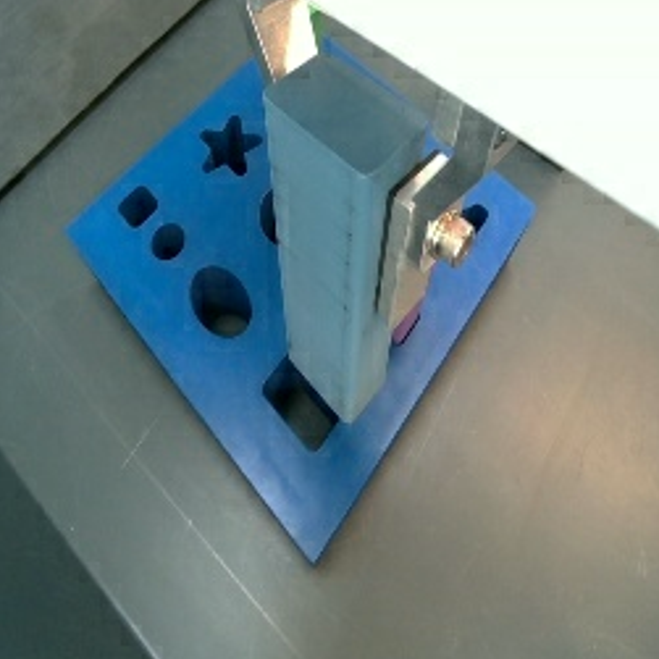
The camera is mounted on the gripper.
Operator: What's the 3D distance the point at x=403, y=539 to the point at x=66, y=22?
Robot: 42 cm
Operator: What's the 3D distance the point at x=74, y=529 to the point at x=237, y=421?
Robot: 13 cm
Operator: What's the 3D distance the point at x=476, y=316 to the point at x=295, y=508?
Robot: 18 cm
